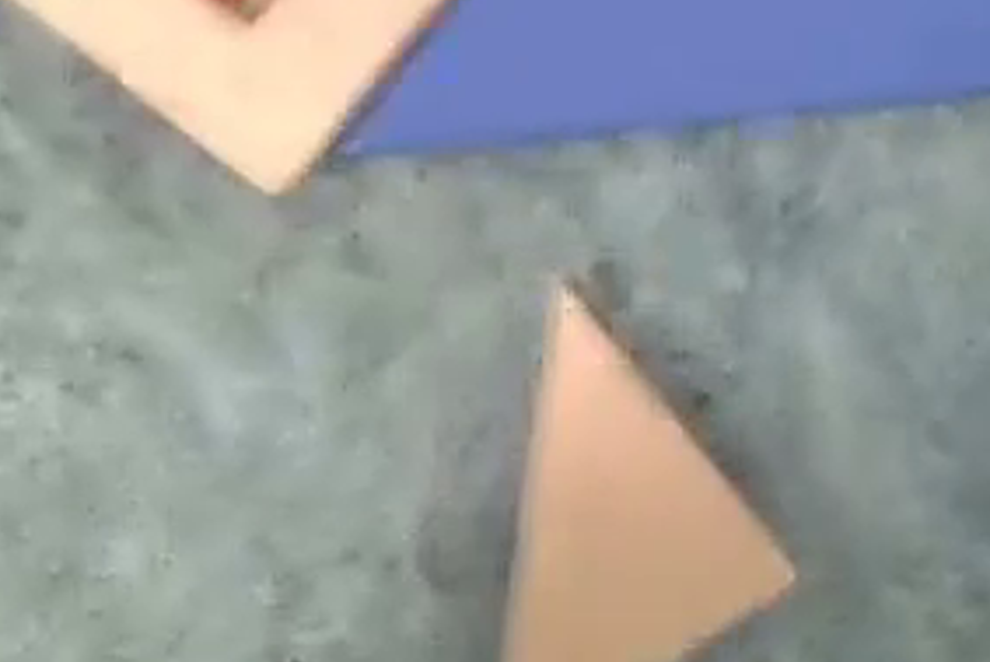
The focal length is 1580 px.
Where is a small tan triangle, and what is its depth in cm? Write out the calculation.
Position in the image: (620, 541)
Edge pixels: (519, 526), (792, 566)
Size in pixels = √((792 - 519)² + (566 - 526)²) = 276 px
True size ≈ 2.6 cm
Depth = focal length · true size / size in pixels = 1580 · 2.6 / 276 = 14.9 cm
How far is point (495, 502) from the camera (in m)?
0.151
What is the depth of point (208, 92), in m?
0.129
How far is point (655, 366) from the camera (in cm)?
14.6
